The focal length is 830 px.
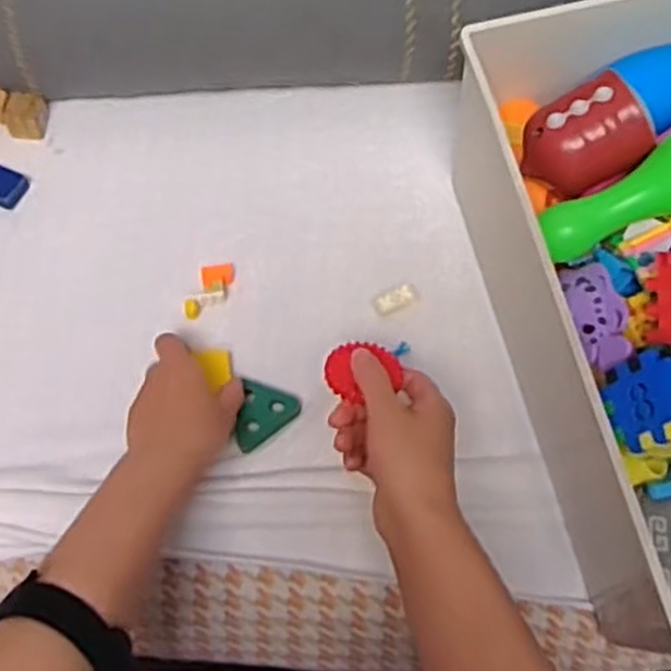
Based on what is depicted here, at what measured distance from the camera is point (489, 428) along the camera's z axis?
0.63 m

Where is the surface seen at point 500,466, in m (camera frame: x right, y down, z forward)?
(0.117, 0.092, 0.621)

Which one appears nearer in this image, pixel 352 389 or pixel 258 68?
pixel 352 389

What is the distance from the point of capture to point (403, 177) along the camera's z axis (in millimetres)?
702

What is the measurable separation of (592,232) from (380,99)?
27.6cm

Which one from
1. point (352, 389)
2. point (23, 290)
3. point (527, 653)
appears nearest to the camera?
point (527, 653)

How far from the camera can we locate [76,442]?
0.63 metres

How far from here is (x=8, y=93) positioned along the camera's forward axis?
69.5 cm

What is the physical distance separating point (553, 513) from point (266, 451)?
0.21 m

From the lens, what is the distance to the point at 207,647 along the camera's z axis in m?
0.62

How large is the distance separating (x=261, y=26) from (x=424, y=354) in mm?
321

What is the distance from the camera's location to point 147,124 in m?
0.72

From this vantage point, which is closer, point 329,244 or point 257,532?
point 257,532

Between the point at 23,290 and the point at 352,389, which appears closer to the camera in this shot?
the point at 352,389

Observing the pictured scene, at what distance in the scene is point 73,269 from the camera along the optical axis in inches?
26.52

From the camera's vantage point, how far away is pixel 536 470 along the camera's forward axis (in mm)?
626

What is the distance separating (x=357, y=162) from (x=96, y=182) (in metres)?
0.23

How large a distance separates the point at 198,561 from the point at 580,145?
0.39 meters

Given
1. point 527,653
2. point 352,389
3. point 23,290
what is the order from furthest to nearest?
point 23,290
point 352,389
point 527,653

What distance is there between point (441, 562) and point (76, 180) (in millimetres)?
453

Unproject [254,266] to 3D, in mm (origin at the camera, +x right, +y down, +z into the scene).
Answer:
(-68, -58, 674)

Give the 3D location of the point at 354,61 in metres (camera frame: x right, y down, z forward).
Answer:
(0.015, -0.243, 0.718)

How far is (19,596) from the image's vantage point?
16.51 inches
